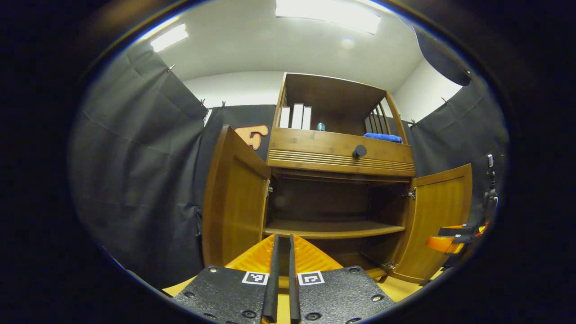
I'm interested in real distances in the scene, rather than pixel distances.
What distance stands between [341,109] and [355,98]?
150mm

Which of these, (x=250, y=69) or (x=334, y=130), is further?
(x=250, y=69)

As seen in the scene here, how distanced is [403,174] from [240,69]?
8.876 ft

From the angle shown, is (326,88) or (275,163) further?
(326,88)

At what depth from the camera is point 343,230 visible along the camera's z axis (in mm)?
472

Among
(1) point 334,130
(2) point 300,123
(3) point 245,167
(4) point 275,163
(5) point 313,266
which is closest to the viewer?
(5) point 313,266

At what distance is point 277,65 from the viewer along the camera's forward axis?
1.77 m

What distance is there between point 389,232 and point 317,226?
314 millimetres

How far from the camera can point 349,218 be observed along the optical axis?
0.71 m

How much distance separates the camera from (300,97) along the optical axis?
826 millimetres

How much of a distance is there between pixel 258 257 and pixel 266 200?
33.5 cm

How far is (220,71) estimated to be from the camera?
1873mm

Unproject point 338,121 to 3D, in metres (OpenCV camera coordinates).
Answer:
(0.360, -0.340, 0.923)

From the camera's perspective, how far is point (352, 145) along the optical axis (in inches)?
17.76

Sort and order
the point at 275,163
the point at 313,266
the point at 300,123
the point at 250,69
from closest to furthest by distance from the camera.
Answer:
1. the point at 313,266
2. the point at 275,163
3. the point at 300,123
4. the point at 250,69

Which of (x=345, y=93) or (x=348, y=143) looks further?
(x=345, y=93)

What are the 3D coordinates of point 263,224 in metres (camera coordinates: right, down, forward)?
(-0.070, 0.209, 0.402)

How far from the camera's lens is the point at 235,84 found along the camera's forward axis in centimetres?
174.2

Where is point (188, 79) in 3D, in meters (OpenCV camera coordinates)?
(-2.034, -1.986, 1.941)

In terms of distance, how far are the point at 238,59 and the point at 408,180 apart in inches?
104.33

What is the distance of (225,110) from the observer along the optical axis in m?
1.23

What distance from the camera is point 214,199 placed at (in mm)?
159

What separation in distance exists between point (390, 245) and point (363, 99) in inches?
36.40
